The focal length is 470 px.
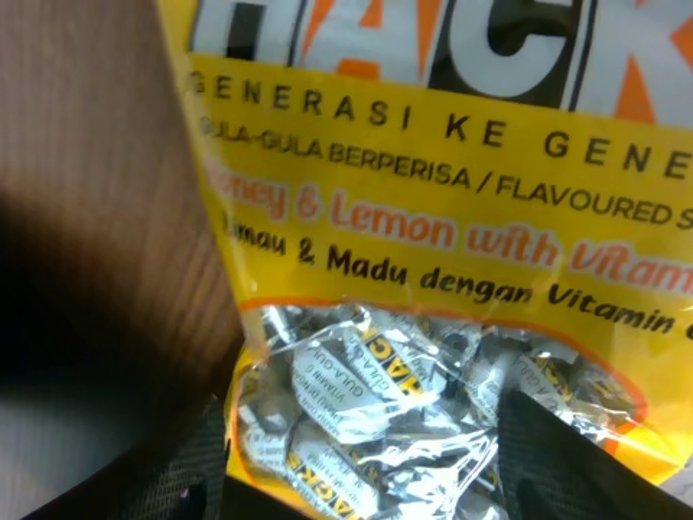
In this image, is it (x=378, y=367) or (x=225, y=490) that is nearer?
(x=378, y=367)

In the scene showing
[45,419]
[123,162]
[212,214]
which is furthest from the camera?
[45,419]

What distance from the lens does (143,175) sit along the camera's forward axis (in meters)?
0.130

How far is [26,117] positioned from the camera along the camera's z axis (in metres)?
0.140

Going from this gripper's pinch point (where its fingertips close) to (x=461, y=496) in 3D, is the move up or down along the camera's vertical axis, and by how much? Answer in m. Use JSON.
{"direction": "down", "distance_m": 0.018}

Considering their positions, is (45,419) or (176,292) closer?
(176,292)

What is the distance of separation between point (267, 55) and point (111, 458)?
0.225 meters

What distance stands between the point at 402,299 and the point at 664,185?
0.133 feet

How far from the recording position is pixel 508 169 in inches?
2.53

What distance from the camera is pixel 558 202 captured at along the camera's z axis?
2.52 inches

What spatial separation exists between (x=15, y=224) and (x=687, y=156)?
0.645ft

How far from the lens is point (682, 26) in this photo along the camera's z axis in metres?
0.056

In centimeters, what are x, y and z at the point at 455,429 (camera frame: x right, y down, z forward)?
(2.2, 3.5, 9.5)

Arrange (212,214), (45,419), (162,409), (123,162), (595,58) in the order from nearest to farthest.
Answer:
1. (595,58)
2. (212,214)
3. (123,162)
4. (162,409)
5. (45,419)

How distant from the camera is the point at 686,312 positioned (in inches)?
2.58

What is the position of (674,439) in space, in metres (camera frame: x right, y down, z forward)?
(0.056, 0.031, 0.078)

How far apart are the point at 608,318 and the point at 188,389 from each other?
14.3 cm

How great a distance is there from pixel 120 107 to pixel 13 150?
0.055m

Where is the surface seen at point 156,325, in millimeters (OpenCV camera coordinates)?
(-64, 22, 159)

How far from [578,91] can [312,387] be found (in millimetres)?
78

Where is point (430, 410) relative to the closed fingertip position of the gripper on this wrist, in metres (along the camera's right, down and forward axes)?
(0.015, -0.004, 0.000)

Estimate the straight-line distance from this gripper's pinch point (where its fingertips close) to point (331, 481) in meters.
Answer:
0.027

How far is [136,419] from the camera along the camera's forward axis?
197mm

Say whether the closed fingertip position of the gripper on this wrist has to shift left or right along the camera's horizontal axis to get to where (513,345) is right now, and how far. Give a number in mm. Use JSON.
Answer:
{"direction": "right", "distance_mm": 27}

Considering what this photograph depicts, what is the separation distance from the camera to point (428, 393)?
9.4 centimetres

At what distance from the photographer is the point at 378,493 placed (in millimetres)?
109

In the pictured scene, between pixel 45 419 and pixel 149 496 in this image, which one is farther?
pixel 45 419
